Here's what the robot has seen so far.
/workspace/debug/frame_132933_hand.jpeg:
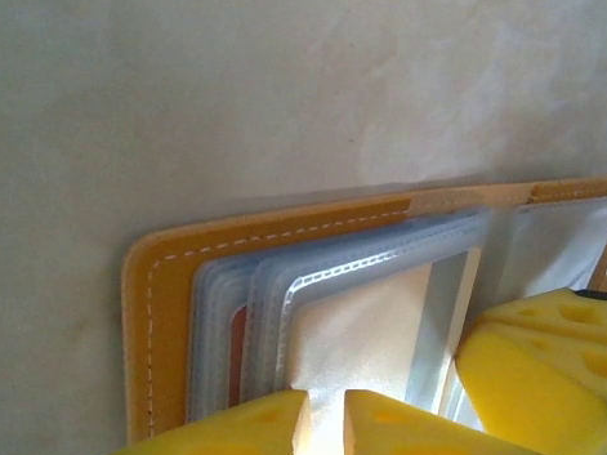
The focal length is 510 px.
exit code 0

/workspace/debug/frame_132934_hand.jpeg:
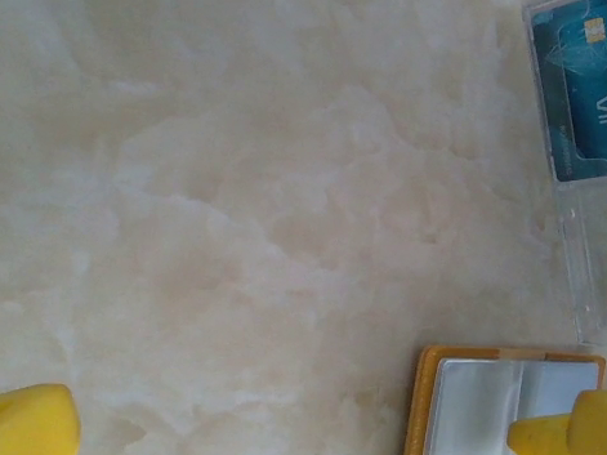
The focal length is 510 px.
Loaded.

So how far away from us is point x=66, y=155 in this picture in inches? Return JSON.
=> {"result_in": 5.9}
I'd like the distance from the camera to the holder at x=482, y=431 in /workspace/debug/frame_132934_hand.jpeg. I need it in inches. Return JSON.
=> {"result_in": 9.5}
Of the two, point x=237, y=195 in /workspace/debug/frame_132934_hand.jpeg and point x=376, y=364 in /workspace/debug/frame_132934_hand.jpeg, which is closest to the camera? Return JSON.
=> {"result": "point x=237, y=195 in /workspace/debug/frame_132934_hand.jpeg"}
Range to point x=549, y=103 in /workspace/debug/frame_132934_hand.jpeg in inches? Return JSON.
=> {"result_in": 10.5}
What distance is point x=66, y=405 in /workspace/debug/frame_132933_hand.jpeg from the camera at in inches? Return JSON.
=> {"result_in": 3.2}
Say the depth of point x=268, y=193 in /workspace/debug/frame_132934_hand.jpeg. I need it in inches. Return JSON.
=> {"result_in": 7.3}
